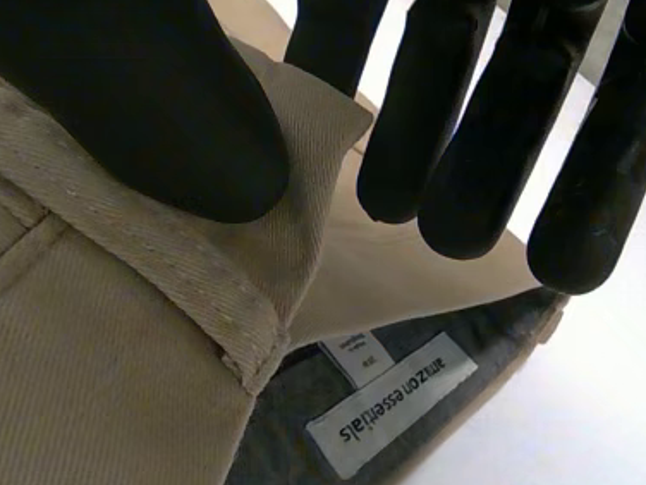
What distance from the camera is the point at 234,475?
156 mm

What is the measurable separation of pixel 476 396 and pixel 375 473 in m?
0.054

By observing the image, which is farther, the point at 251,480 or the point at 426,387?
the point at 426,387

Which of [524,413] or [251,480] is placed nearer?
[251,480]

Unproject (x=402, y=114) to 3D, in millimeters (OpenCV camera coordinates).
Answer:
(16, -26, 137)

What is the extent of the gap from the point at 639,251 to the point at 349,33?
0.922 ft

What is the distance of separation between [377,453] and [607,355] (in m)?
0.138

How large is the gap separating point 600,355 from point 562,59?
0.180 m

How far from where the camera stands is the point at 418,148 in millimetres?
137

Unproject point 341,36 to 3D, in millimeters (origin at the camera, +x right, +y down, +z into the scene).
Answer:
(4, -44, 149)

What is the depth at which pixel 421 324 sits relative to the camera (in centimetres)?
22.3

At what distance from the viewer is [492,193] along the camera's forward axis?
0.397 ft

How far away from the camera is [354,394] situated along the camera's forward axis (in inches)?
7.42

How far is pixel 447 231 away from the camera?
123mm

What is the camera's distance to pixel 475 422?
8.12 inches

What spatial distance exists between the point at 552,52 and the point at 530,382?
0.473 ft

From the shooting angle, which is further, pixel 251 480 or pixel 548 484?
pixel 548 484

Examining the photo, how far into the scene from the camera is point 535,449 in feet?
0.690

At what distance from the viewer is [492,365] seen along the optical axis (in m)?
0.225

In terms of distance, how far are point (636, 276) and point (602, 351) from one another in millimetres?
89

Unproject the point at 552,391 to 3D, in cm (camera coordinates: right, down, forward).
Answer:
(8.2, 5.3, 23.5)
